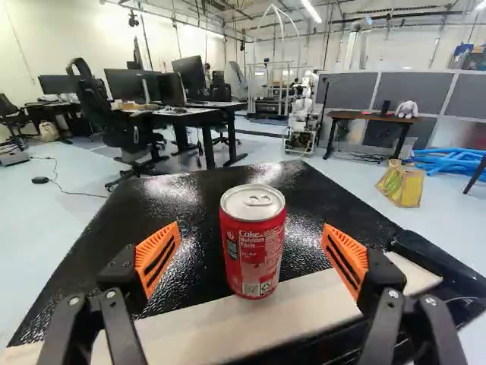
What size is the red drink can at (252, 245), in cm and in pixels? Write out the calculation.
True size ~ 11.2 cm
Edges: (252, 184), (252, 299)
Size in pixels = 299 - 184 = 115 px
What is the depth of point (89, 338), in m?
0.10
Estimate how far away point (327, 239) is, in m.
0.17
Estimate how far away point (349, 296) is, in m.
0.18
